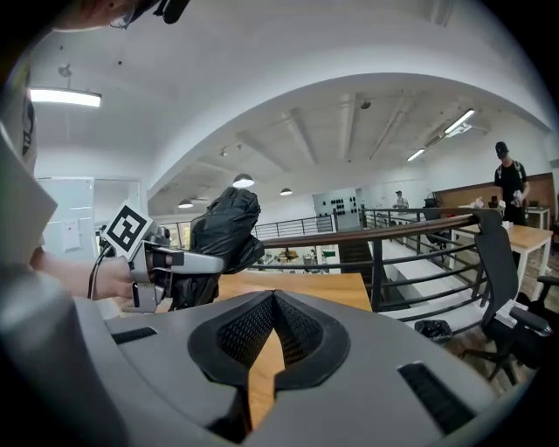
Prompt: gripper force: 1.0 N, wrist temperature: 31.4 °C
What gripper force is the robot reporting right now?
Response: 1.0 N

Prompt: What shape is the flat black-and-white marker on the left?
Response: Square, tilted like a diamond

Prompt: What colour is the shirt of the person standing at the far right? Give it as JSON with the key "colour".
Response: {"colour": "black"}

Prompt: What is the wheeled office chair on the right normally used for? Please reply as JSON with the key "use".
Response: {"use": "sitting on, usually at a desk"}

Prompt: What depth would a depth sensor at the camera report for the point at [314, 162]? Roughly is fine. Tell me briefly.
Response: 20 feet.

